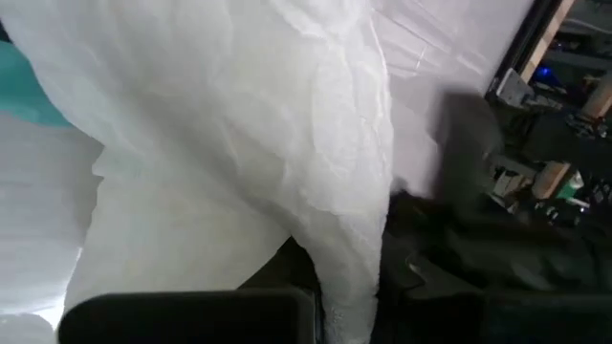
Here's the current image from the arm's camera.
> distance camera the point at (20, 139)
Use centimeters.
About 19.7 cm.
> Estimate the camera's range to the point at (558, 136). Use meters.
About 0.483 m.
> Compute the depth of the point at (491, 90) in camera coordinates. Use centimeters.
About 58.6 cm.
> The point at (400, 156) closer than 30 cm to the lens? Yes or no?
No.
